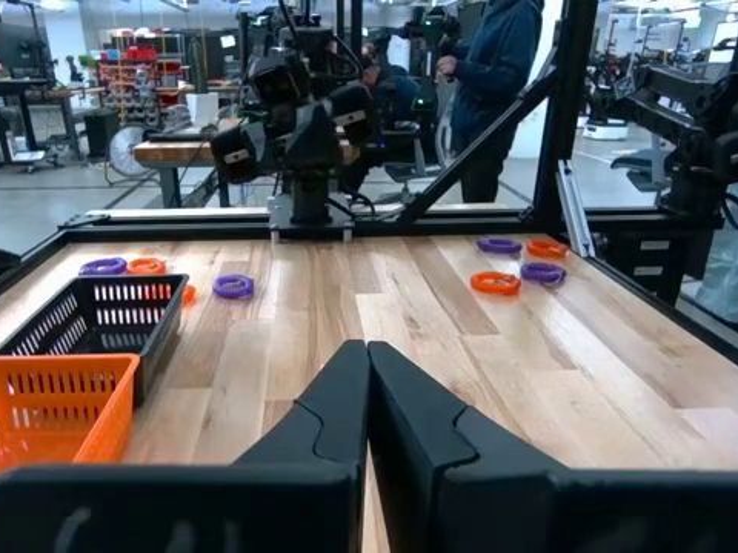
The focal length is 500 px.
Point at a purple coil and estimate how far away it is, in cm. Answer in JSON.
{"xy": [545, 274], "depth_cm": 60.3}
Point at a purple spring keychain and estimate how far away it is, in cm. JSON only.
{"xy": [234, 284], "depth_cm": 59.5}
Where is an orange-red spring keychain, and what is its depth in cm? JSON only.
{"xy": [494, 283], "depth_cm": 57.6}
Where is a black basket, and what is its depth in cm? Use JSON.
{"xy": [111, 314], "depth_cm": 49.0}
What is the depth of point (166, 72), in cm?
285.3
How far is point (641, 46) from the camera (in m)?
3.12
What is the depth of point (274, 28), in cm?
61.7
